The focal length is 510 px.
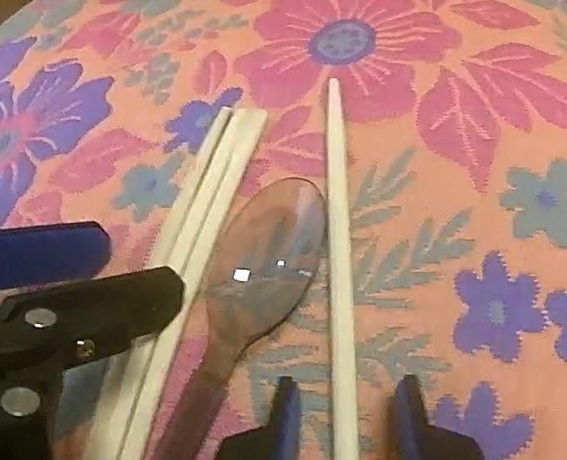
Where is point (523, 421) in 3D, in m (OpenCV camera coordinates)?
(0.061, 0.049, 0.112)

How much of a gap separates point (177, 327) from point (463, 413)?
0.273 feet

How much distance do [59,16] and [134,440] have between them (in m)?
0.292

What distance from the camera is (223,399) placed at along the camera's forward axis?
13.1cm

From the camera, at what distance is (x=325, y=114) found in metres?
0.190

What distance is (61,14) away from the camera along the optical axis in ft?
0.990

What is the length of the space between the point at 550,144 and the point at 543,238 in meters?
0.043

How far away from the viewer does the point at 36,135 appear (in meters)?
0.221

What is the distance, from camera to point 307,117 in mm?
190

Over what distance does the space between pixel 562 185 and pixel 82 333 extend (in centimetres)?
15.1

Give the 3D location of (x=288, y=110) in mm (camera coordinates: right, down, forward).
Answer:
(1, -47, 194)

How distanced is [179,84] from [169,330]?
4.78 inches

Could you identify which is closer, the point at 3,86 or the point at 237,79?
the point at 237,79

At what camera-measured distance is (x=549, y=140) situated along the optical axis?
0.165 meters

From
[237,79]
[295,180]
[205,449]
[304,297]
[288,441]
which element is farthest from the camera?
[237,79]

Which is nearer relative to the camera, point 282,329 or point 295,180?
point 282,329

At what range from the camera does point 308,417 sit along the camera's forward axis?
0.409 feet

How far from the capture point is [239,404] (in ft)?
0.426

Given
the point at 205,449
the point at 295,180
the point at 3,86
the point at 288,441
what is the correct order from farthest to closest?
the point at 3,86
the point at 295,180
the point at 205,449
the point at 288,441

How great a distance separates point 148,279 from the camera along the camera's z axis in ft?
0.427

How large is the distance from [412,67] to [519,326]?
0.119 meters

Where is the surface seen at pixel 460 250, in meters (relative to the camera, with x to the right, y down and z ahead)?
(0.053, 0.006, 0.145)

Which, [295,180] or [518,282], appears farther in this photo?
[295,180]
